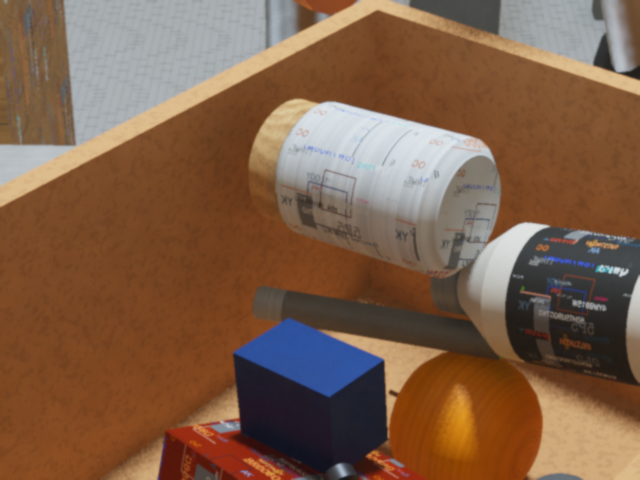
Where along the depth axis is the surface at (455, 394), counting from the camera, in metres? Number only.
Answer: 0.711
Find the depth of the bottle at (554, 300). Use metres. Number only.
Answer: 0.660
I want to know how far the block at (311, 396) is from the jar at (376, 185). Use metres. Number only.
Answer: 0.103
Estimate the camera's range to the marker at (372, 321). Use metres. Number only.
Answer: 0.731
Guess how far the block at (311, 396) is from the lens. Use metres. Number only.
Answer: 0.621
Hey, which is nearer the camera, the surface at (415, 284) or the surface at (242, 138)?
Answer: surface at (242, 138)
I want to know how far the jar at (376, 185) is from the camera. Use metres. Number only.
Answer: 0.676
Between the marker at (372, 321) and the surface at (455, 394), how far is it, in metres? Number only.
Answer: 0.051
